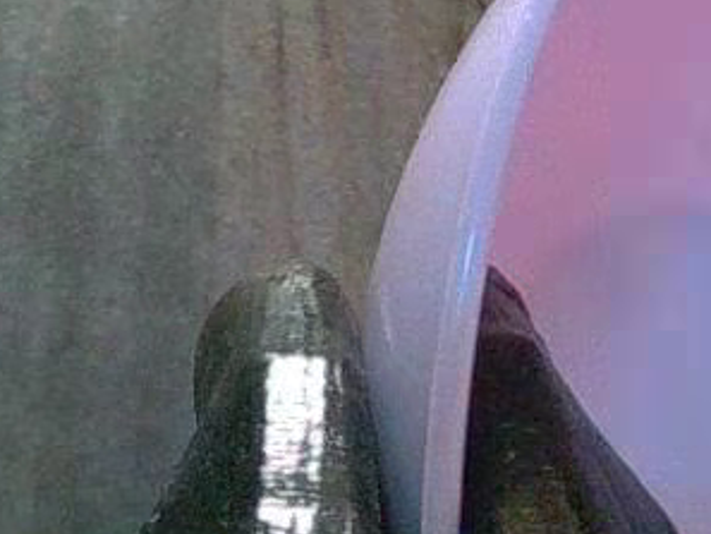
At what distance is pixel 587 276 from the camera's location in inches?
5.38

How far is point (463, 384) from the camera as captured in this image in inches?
2.52

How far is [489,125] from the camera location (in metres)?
0.066

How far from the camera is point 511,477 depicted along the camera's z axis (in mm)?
63

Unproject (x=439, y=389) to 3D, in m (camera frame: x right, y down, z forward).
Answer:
(0.005, 0.008, 0.064)

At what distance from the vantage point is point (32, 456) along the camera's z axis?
4.61 inches

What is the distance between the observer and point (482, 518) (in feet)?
0.205

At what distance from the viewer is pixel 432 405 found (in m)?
0.063

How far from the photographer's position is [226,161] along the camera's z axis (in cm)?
15.2

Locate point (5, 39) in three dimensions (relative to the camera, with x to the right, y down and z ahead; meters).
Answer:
(-0.055, -0.036, 0.147)

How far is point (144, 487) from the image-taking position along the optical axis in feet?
0.397

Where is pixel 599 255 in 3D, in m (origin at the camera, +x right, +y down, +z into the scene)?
(0.034, -0.002, 0.137)
